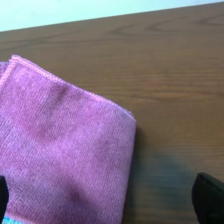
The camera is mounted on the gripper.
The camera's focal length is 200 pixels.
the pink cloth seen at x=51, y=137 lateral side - Left.
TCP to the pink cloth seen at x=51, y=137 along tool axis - 0.076 m.
